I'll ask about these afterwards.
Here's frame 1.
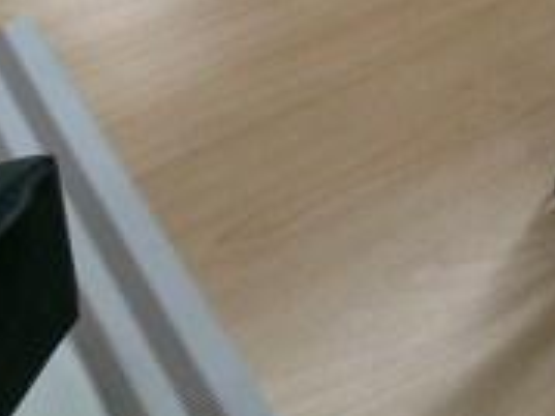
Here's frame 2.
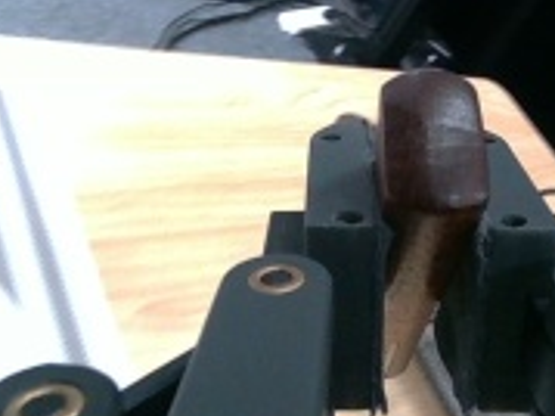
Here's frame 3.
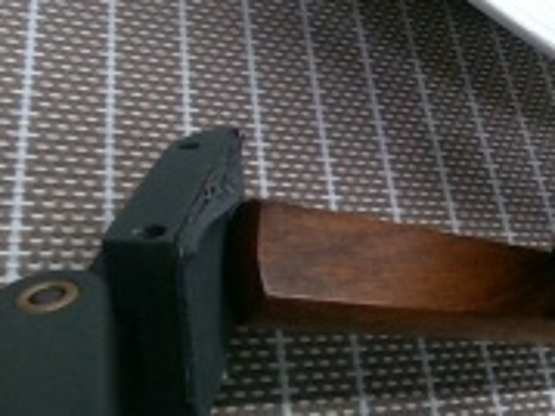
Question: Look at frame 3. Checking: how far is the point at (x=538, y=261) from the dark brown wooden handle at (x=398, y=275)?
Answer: Best guess: 2.6 cm.

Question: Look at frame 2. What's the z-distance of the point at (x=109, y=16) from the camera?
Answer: 158.6 cm or so.

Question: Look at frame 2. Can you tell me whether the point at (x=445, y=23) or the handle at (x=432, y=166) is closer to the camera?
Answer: The handle at (x=432, y=166) sits closer.

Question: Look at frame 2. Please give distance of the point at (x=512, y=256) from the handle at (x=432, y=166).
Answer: Just about 1.5 cm.

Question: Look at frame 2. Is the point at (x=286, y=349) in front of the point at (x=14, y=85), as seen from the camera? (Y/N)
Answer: Y

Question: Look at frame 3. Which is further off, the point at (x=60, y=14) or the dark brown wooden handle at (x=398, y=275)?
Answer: The point at (x=60, y=14) is further.

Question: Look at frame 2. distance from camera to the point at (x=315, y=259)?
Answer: The camera is 8.4 cm from the point at (x=315, y=259).

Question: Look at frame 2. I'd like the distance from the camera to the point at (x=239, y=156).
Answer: Maybe 48.0 cm.

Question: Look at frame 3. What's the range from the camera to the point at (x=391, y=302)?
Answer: It's roughly 9.0 cm from the lens.

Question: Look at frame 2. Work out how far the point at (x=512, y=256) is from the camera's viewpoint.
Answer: I'd say 7.9 cm.

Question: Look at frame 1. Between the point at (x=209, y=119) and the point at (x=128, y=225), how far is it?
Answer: About 6.5 cm.

